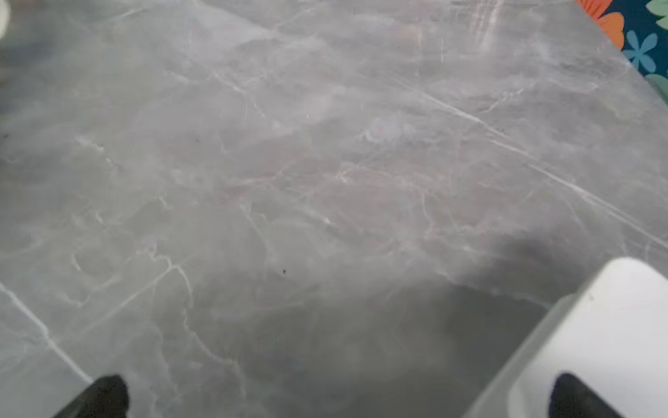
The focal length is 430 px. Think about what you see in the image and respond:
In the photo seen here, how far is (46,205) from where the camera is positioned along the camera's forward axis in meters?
0.197

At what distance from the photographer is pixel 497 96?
0.245 metres

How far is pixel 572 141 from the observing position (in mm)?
228

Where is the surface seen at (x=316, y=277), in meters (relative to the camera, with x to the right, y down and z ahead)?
(-0.007, 0.026, 0.185)

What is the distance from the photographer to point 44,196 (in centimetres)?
19.9

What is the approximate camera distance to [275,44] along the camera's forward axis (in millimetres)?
262

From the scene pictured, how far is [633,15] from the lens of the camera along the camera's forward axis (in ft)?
1.086

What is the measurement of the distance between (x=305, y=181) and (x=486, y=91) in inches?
4.79

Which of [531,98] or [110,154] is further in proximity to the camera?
[531,98]

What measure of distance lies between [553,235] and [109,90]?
0.792 feet

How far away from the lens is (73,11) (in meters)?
0.271

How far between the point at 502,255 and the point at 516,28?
0.545 ft

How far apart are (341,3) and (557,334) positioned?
24.2 cm

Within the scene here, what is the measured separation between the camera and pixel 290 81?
244mm

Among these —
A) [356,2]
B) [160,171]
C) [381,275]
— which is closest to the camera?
[381,275]

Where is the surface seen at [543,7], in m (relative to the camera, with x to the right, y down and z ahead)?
(0.151, -0.136, 0.293)

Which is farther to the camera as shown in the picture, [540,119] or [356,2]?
[356,2]

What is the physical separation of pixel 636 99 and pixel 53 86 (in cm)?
33.8

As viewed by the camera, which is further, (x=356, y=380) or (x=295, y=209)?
(x=295, y=209)

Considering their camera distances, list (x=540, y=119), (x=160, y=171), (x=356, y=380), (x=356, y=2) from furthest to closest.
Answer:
(x=356, y=2), (x=540, y=119), (x=160, y=171), (x=356, y=380)

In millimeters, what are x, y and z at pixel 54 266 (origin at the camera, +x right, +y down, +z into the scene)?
(-116, 21, 182)

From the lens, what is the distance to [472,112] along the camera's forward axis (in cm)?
23.7

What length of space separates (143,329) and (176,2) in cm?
21.1
